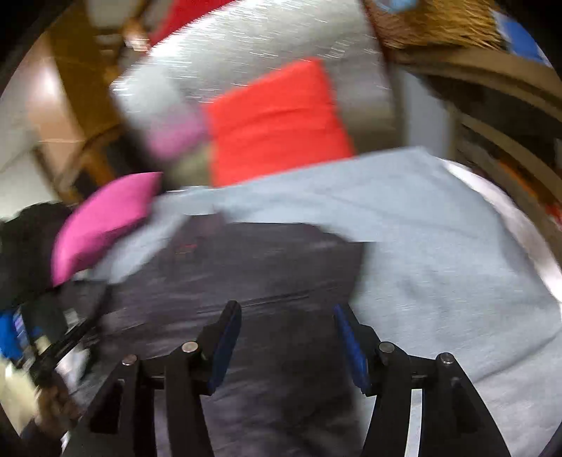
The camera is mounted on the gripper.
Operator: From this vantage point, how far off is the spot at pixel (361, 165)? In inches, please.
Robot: 15.6 inches.
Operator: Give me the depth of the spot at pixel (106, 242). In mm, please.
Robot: 424 millimeters.
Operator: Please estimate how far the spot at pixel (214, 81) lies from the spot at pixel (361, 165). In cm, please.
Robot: 58.4 centimeters.
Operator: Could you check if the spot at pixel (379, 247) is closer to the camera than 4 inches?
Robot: No.
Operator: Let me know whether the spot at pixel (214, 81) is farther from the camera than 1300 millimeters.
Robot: No.
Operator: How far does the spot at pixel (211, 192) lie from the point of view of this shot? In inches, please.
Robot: 19.5 inches.
